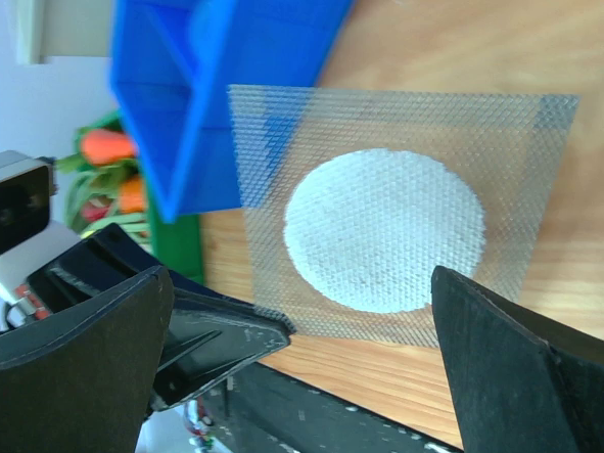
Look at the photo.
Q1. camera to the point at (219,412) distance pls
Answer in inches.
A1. Approx. 19.6in

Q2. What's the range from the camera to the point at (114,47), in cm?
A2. Approx. 40.8cm

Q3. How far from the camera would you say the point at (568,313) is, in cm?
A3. Approx. 19.3cm

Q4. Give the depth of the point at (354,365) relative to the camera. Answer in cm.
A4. Approx. 31.5cm

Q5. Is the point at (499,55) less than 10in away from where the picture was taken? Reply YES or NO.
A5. YES

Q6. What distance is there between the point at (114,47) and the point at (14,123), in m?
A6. Approx. 0.420m

